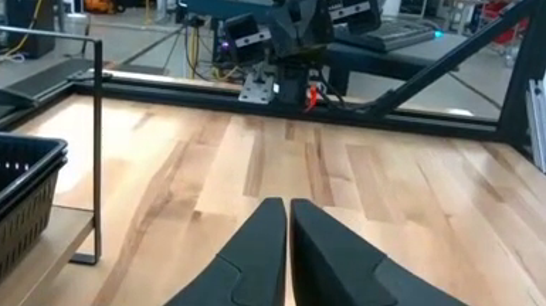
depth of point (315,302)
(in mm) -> 82mm
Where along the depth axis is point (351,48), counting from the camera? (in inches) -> 45.4in
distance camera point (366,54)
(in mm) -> 1145mm
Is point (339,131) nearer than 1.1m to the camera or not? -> yes
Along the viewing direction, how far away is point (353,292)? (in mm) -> 64mm
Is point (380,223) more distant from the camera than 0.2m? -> yes
